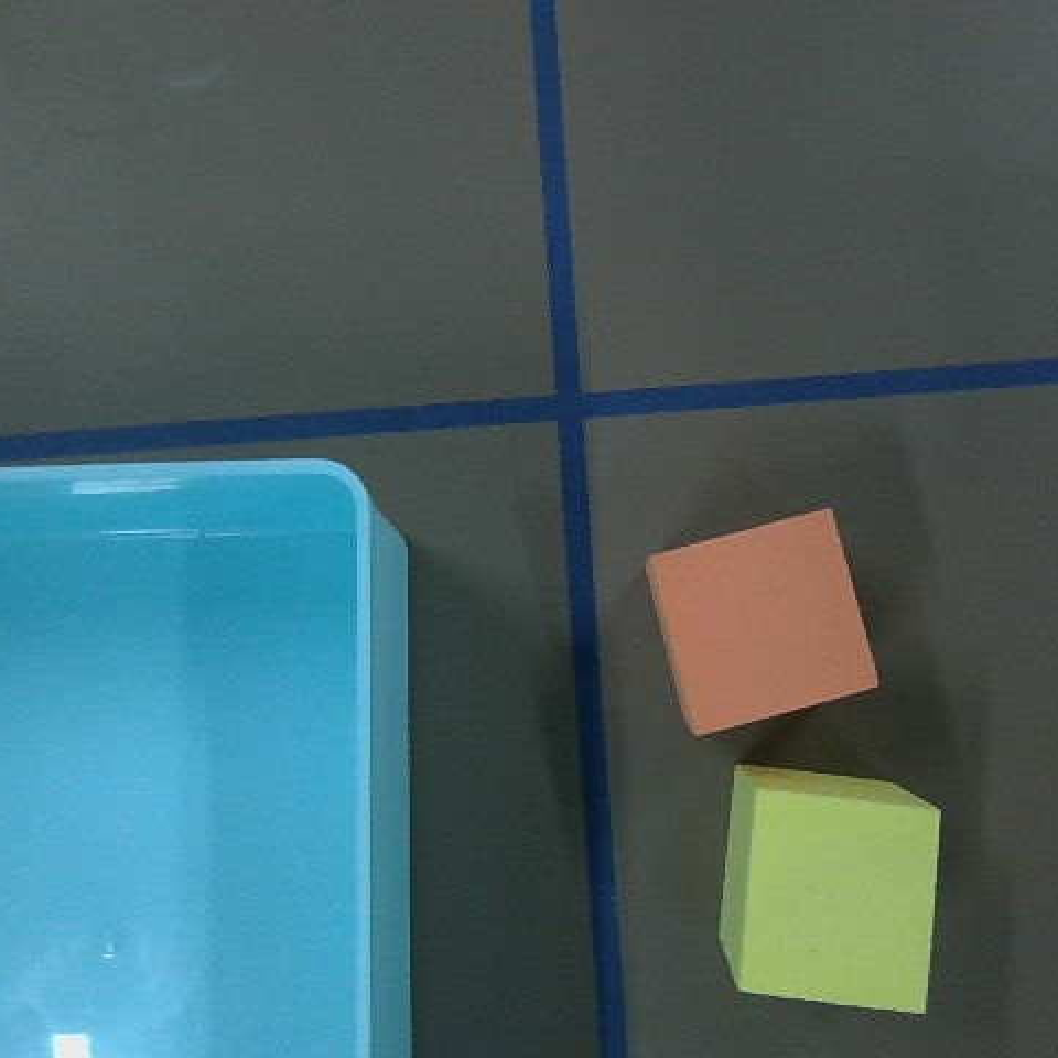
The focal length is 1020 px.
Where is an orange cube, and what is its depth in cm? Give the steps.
Position in the image: (754, 605)
Endpoints: (666, 647), (855, 597)
Size in pixels = sqrt((855 - 666)^2 + (647 - 597)^2) = 196 px
Physical size: about 6.5 cm
Depth = focal length * physical size / size in pixels = 1020 * 6.5 / 196 = 33.8 cm
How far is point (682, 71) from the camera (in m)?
0.412
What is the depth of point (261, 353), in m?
0.406
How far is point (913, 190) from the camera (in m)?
0.408
